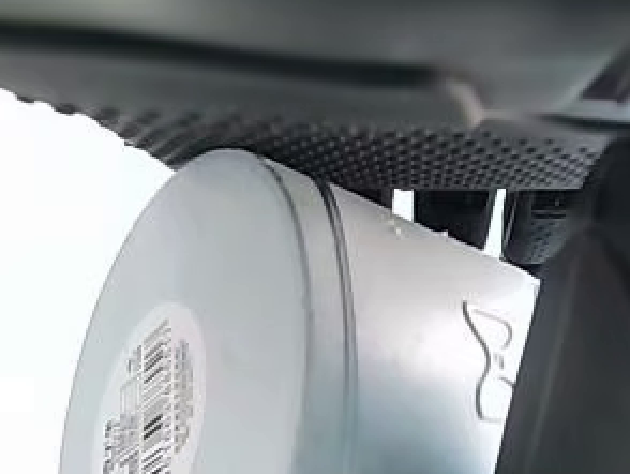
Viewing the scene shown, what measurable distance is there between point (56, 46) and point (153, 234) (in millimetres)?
39

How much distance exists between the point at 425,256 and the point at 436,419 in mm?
22

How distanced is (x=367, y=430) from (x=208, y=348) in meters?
0.02

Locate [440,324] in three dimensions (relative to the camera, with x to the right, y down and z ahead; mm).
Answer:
(15, 10, 75)

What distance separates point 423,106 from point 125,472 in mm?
60

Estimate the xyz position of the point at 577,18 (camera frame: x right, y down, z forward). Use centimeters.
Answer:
(1.9, -1.5, 4.8)

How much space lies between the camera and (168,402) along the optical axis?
0.08 m

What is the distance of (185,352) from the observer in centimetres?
8.0

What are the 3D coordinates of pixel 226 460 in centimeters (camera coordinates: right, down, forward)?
(-1.0, 2.4, 6.8)

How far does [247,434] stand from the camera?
0.07 m

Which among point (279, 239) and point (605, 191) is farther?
point (279, 239)

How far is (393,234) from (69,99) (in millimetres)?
37

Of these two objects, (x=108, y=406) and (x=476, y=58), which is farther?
(x=108, y=406)

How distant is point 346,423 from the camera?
64 millimetres

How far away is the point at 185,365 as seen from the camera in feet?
0.26

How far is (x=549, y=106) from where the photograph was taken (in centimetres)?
5.5

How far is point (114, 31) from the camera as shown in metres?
0.06

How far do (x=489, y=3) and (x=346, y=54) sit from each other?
0.038 ft

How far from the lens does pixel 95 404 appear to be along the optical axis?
9.4 cm

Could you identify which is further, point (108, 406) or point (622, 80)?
point (108, 406)

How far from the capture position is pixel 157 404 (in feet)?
0.27
